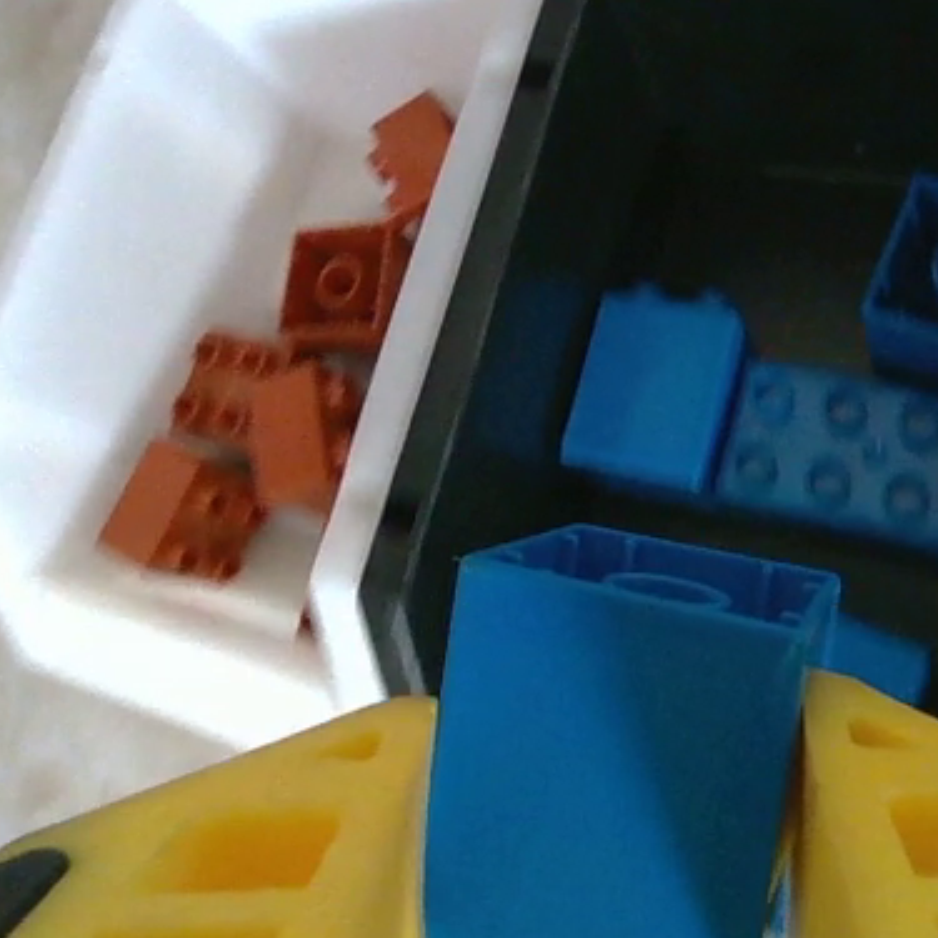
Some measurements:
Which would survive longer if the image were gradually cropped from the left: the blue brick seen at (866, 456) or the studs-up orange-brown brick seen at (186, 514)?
the blue brick

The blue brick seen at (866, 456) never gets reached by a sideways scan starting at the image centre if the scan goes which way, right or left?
left

